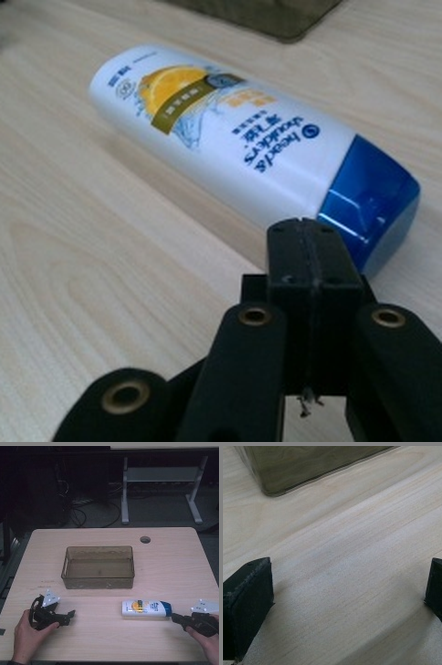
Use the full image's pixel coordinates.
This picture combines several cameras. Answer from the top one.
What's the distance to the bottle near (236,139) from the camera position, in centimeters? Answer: 15.6 centimeters.
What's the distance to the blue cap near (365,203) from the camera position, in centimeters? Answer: 12.8 centimeters.
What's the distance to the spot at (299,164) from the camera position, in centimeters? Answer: 14.1 centimeters.
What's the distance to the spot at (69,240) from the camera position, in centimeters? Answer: 19.6 centimeters.
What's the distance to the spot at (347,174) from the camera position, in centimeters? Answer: 13.5 centimeters.
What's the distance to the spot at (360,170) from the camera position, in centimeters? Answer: 13.4 centimeters.
